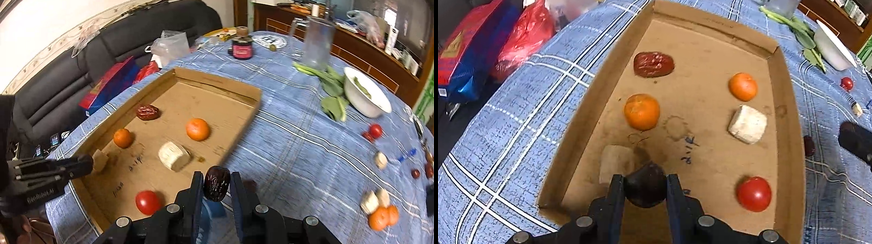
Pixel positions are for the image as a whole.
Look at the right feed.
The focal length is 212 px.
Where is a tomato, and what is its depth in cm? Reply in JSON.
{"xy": [753, 193], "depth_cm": 15.1}
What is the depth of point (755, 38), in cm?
26.9
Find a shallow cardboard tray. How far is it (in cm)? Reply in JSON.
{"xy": [788, 114], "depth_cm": 20.7}
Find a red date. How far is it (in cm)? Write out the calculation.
Location: (654, 65)
Endpoints: (632, 65), (674, 65)
Span in pixels = 674 - 632 = 42 px
True span: about 4.6 cm
Depth = focal length * true span / span in pixels = 212 * 4.6 / 42 = 23.2 cm
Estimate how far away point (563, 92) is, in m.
0.203
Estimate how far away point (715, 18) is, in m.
0.269
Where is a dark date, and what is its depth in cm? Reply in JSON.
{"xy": [645, 184], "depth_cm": 11.2}
